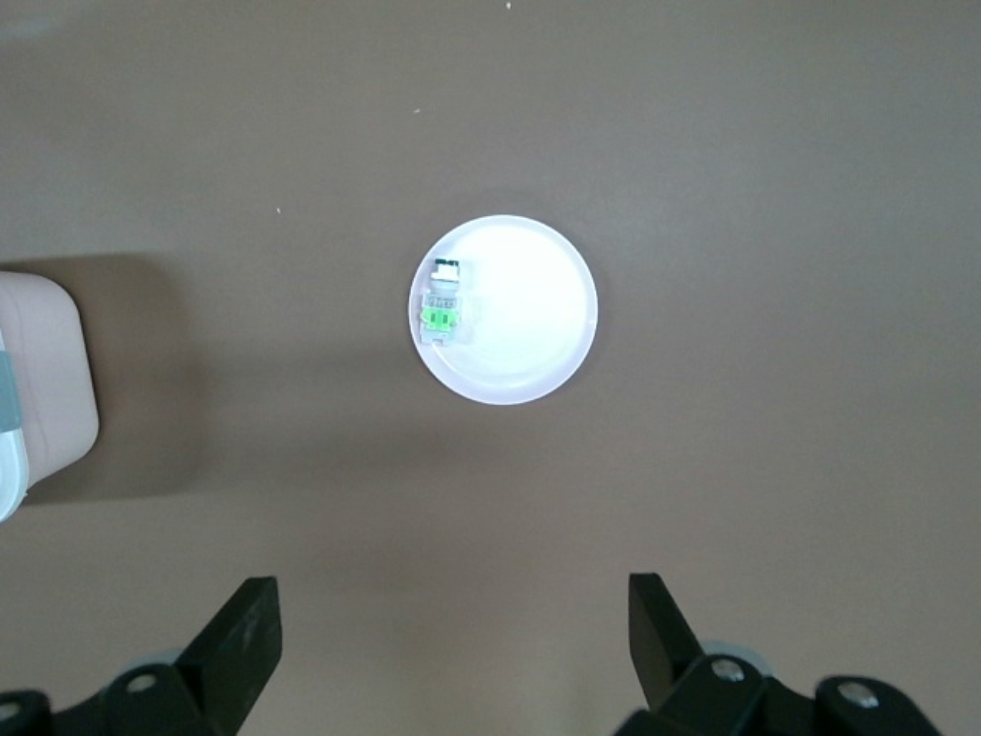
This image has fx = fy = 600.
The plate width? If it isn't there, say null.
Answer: Roughly 0.185 m
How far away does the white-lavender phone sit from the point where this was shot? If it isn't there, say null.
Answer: null
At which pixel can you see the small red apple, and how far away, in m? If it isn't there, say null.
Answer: null
